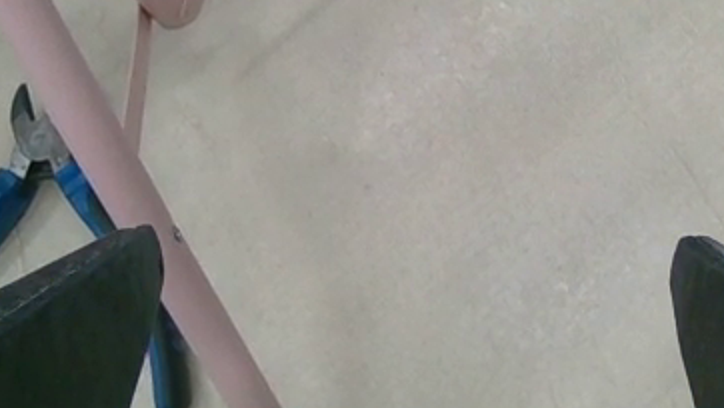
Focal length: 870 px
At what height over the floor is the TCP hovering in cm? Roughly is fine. 20 centimeters
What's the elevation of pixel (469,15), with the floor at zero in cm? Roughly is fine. 0 centimeters
